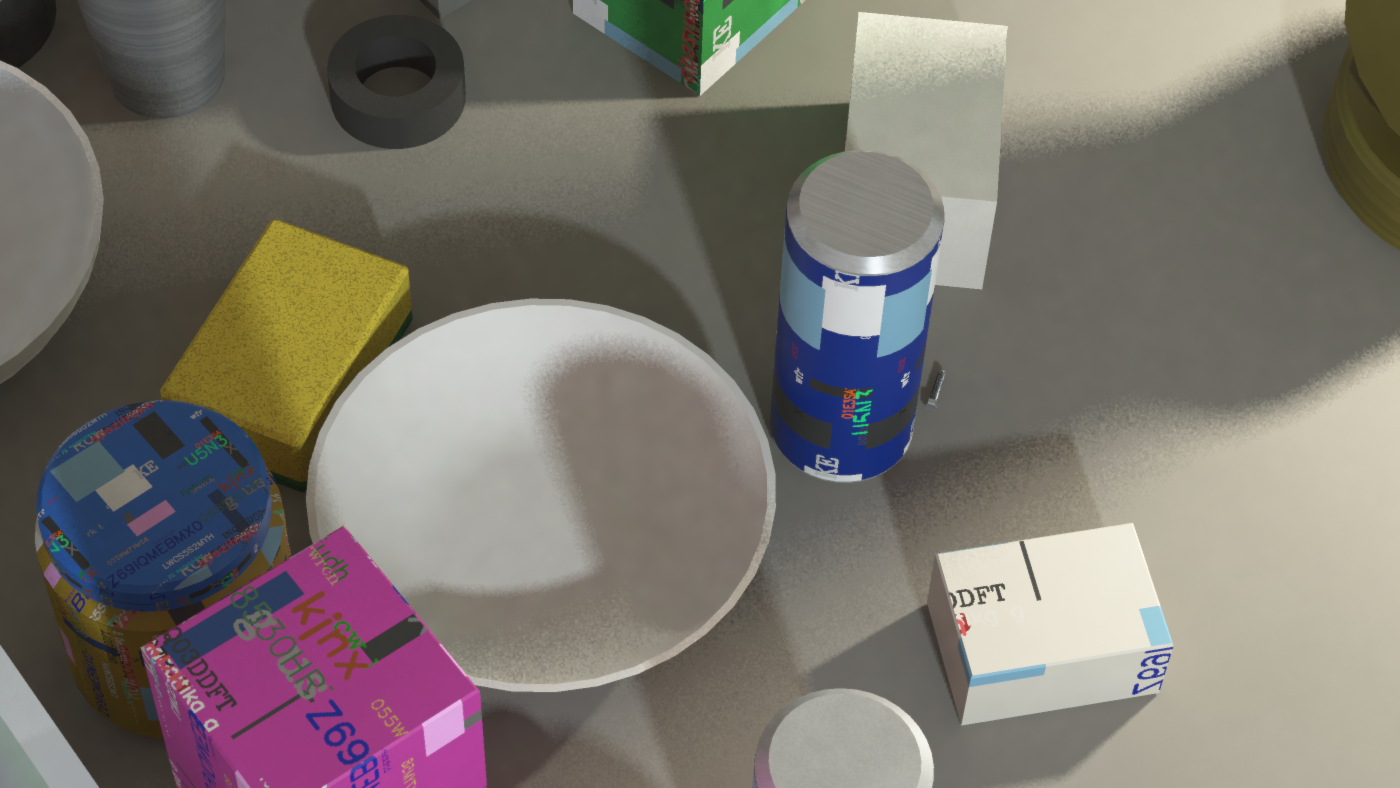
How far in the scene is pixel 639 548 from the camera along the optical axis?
3.509 ft

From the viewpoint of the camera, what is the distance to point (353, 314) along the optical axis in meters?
1.090

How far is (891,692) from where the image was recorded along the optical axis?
104.3 centimetres

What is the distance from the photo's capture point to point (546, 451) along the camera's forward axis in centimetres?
109.2

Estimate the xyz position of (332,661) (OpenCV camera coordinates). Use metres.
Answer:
(-0.100, 0.073, 0.814)

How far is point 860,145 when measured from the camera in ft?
3.657

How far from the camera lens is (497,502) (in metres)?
1.079

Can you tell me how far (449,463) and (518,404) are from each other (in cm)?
3.4

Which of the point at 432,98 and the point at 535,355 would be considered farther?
the point at 432,98

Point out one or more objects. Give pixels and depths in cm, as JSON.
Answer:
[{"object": "block", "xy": [936, 120], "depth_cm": 112.3}, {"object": "can", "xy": [854, 313], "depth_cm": 100.3}]

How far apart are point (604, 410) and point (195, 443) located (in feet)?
0.582

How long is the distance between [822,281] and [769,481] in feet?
0.293

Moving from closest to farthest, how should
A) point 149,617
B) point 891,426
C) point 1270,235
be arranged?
point 149,617, point 891,426, point 1270,235

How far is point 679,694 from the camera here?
1.040 meters

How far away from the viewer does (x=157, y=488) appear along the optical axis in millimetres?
966

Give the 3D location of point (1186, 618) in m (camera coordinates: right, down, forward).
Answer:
(0.173, 0.080, 1.063)

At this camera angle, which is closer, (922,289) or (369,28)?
(922,289)

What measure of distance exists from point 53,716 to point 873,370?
307mm
